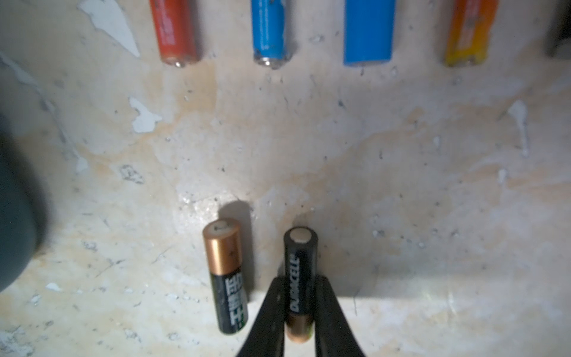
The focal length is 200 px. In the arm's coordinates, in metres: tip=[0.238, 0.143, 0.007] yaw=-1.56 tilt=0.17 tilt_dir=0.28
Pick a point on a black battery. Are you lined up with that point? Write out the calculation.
Black battery: pixel (301, 256)
Spot straight below the gripper: (292, 289)
Offset right in the image: about 0.004 m
Offset up in the image: about 0.028 m
Image right, in the arm's axes = (cos(yaw), sin(yaw)) = (cos(-1.56), sin(-1.56)) = (0.011, -1.000)
Image up, in the arm's axes = (-sin(yaw), cos(yaw)) = (1.000, 0.011)
Move = offset right * image right + offset up * image up = 0.004 * (0.011, -1.000) + 0.028 * (1.000, 0.011) = (0.028, -0.004) m
Target = tip + move = (0.238, 0.143) + (0.028, -0.004) = (0.266, 0.139) m
Distance to move = sqrt(0.028^2 + (-0.004)^2) = 0.028 m
Lined up (within 0.02 m)? 0.028 >= 0.02, so no
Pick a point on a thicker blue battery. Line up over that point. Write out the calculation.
Thicker blue battery: pixel (369, 30)
Spot straight below the gripper: (292, 289)
Offset right in the image: about 0.021 m
Offset up in the image: about 0.096 m
Image right, in the arm's axes = (cos(yaw), sin(yaw)) = (cos(-1.56), sin(-1.56)) = (0.011, -1.000)
Image up, in the arm's axes = (-sin(yaw), cos(yaw)) = (1.000, 0.011)
Move = offset right * image right + offset up * image up = 0.021 * (0.011, -1.000) + 0.096 * (1.000, 0.011) = (0.096, -0.020) m
Target = tip + move = (0.238, 0.143) + (0.096, -0.020) = (0.334, 0.123) m
Distance to move = sqrt(0.096^2 + (-0.020)^2) = 0.098 m
Lined up before moving (within 0.02 m)? 0.098 >= 0.02, so no
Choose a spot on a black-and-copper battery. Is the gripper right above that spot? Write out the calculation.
Black-and-copper battery: pixel (227, 278)
Spot straight below the gripper: (292, 289)
Offset right in the image: about -0.025 m
Offset up in the image: about 0.017 m
Image right, in the arm's axes = (cos(yaw), sin(yaw)) = (cos(-1.56), sin(-1.56)) = (0.011, -1.000)
Image up, in the arm's axes = (-sin(yaw), cos(yaw)) = (1.000, 0.011)
Move = offset right * image right + offset up * image up = -0.025 * (0.011, -1.000) + 0.017 * (1.000, 0.011) = (0.017, 0.025) m
Target = tip + move = (0.238, 0.143) + (0.017, 0.025) = (0.255, 0.168) m
Distance to move = sqrt(0.017^2 + 0.025^2) = 0.030 m
Lined up (within 0.02 m)? 0.030 >= 0.02, so no
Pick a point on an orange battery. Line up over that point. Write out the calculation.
Orange battery: pixel (469, 30)
Spot straight below the gripper: (292, 289)
Offset right in the image: about 0.050 m
Offset up in the image: about 0.096 m
Image right, in the arm's axes = (cos(yaw), sin(yaw)) = (cos(-1.56), sin(-1.56)) = (0.011, -1.000)
Image up, in the arm's axes = (-sin(yaw), cos(yaw)) = (1.000, 0.011)
Move = offset right * image right + offset up * image up = 0.050 * (0.011, -1.000) + 0.096 * (1.000, 0.011) = (0.097, -0.049) m
Target = tip + move = (0.238, 0.143) + (0.097, -0.049) = (0.335, 0.094) m
Distance to move = sqrt(0.097^2 + (-0.049)^2) = 0.109 m
Lined up before moving (within 0.02 m)? 0.109 >= 0.02, so no
